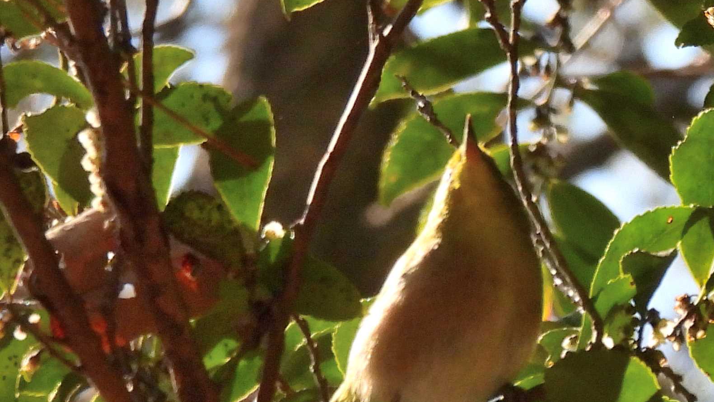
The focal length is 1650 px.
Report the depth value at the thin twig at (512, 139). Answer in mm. 440 mm.
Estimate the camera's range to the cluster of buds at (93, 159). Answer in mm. 390 mm.
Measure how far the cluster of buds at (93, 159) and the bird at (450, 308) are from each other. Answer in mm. 125 mm.
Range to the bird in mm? 476 mm.
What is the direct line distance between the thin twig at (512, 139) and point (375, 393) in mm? 102 mm.
